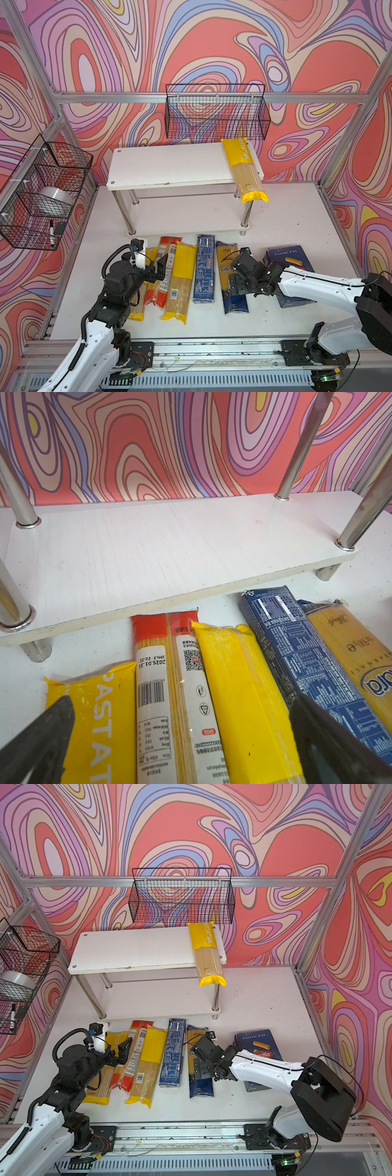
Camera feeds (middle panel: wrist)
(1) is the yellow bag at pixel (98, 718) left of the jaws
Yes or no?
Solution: Yes
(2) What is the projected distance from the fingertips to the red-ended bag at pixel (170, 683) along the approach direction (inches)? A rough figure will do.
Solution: 4
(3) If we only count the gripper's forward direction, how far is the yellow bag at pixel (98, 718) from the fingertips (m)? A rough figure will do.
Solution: 0.06
